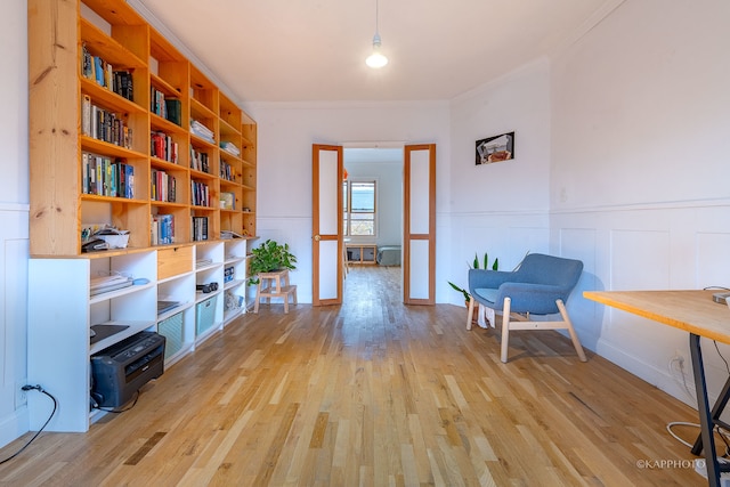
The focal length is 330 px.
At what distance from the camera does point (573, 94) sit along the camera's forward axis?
2902mm

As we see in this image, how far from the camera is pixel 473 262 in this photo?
3.91 meters

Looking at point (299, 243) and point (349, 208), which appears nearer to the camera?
point (299, 243)

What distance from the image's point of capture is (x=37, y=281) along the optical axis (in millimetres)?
1608

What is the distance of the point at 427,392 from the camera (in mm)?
1990

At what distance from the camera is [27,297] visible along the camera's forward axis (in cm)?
161

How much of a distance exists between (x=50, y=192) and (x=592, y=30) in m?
3.77

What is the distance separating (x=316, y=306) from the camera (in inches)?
164

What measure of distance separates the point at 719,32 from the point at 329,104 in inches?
139

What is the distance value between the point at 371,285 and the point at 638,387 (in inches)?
155

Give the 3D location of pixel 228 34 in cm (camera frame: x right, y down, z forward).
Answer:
(-113, -174, 275)

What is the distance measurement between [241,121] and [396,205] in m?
5.59

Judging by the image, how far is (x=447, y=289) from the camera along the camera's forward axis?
4.32 metres

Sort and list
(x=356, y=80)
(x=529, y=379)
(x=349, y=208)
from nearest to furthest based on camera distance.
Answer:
(x=529, y=379)
(x=356, y=80)
(x=349, y=208)

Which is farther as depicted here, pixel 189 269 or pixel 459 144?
pixel 459 144

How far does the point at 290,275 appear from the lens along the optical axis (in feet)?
14.5

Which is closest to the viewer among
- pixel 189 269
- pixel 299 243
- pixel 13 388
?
pixel 13 388

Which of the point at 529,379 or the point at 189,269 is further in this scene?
the point at 189,269

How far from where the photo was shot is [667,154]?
2.02 meters

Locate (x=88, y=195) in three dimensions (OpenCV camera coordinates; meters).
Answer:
(-1.44, -0.25, 1.72)

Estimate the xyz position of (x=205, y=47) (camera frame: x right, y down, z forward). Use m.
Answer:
(-1.42, -1.75, 2.95)

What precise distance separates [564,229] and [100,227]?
3.64 metres

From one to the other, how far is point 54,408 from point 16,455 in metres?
0.21
